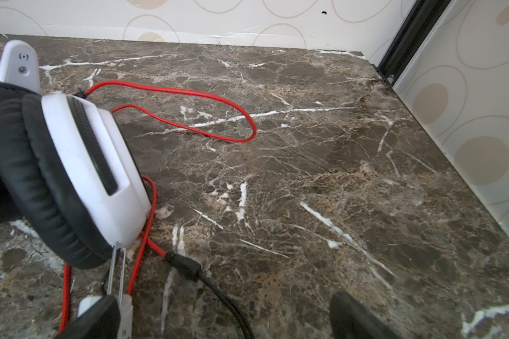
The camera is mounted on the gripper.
Aiming the tool tip at the white-and-black headphones without moving forward requires 8.8 cm to the left and 5.5 cm up.
Moving straight along its axis, the tool tip reaches the level of the white-and-black headphones after 2.7 cm.
